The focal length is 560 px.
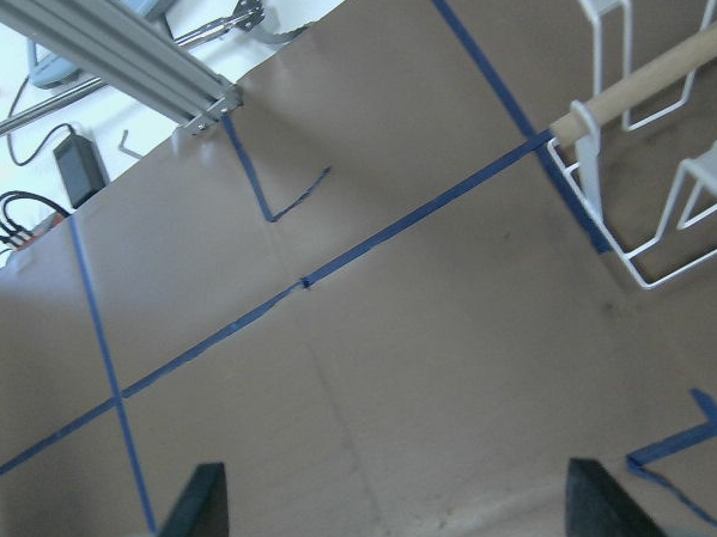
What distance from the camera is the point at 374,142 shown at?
20.03 inches

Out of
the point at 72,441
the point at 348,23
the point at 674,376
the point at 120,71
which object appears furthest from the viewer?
the point at 72,441

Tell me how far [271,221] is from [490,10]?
0.895 ft

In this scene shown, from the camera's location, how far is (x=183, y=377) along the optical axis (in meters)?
0.553

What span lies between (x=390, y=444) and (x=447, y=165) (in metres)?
0.237

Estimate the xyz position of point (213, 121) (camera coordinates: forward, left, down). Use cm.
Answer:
(57.8, 15.1, -15.3)

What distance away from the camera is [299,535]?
1.548 feet

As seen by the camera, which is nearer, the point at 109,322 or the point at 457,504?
the point at 457,504

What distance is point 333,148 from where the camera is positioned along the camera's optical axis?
0.526 m

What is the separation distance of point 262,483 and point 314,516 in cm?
5.7

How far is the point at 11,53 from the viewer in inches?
35.71

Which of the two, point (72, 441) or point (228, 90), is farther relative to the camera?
point (72, 441)

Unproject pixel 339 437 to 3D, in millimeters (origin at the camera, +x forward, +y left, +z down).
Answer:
(472, 16, 144)

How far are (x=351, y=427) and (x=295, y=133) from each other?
0.932ft

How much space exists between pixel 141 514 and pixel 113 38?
44.2 cm

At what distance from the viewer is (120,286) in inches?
24.08

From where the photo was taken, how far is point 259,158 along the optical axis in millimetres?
560

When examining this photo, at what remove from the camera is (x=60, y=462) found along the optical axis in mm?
605

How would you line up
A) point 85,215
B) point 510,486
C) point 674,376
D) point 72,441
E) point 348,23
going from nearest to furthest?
point 674,376, point 510,486, point 348,23, point 72,441, point 85,215

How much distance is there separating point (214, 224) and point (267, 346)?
0.143 metres

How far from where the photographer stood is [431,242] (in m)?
0.468

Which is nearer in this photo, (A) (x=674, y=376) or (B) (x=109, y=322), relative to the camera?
(A) (x=674, y=376)

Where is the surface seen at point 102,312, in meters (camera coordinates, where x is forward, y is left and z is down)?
(0.616, 0.285, 0.049)
